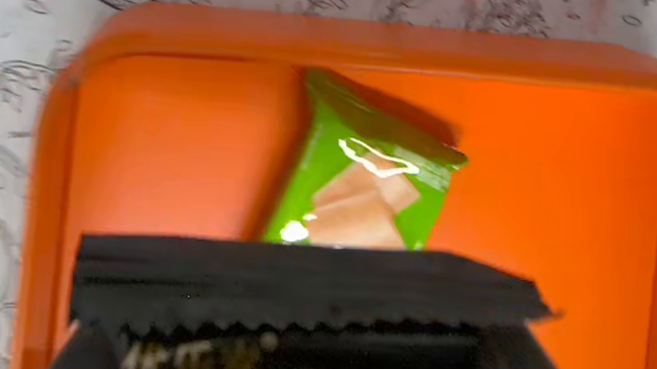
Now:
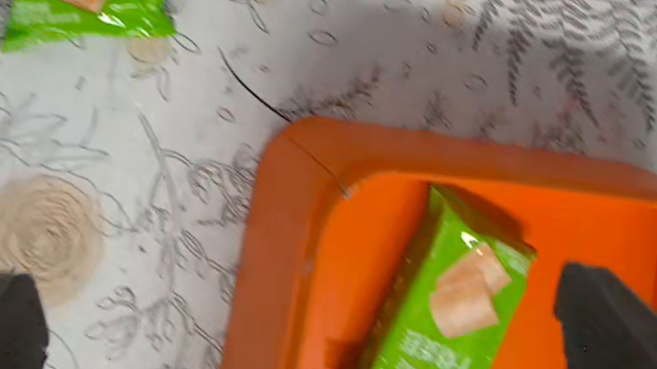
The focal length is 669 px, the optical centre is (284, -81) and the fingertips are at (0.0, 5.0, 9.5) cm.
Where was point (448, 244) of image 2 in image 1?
[321, 152]
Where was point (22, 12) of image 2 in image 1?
out of view
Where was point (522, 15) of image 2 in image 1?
out of view
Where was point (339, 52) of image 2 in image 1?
out of view
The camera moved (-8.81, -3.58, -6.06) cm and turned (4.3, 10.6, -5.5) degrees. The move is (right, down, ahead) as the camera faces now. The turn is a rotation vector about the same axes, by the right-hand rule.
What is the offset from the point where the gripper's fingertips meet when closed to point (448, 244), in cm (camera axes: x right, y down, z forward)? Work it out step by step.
In image 1: (321, 152)
Lens distortion: small
Corrected for the turn = (321, 152) rotated by (-4.3, -10.6, 5.5) degrees = (170, 209)
Shift in x = 170 - 448 = -278 px
Pixels from centre = 170 - 284 = -114 px
Depth = (focal length * move right - pixels from centre * move ahead) / shift = (669 * (-8.81) - (-114) * (-6.06)) / (-278) = (-5893.89 - 690.84) / (-278) = -6584.73 / (-278) = 23.7 cm
Right of the camera ~ 5.8 cm
Down from the camera ~ 10.8 cm
From the fingertips = (right, down, depth) - fingertips = (5.8, 10.8, 23.7) - (0.0, 5.0, 9.5) = (5.8, 5.8, 14.2) cm
Between the fingers? no
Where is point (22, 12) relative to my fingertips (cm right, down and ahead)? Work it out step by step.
In image 1: out of view, so can't triangulate
Depth ~ 20.2 cm
Right of the camera ~ -7.9 cm
Down from the camera ~ 2.6 cm
From the fingertips = (right, down, depth) - fingertips = (-7.9, 2.6, 20.2) - (0.0, 5.0, 9.5) = (-7.9, -2.4, 10.7) cm
Between the fingers? no
